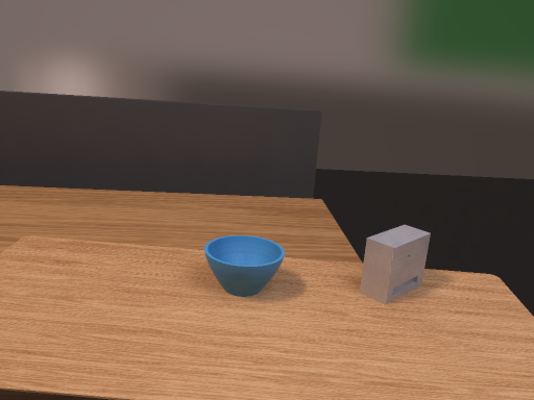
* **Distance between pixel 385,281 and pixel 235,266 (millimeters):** 170
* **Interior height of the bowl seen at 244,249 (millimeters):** 42
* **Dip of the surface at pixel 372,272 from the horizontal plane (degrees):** 90
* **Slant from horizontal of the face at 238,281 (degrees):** 62
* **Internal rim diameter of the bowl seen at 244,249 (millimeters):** 83
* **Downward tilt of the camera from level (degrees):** 17
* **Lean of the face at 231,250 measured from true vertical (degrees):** 24
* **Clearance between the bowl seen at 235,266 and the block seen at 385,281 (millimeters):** 91
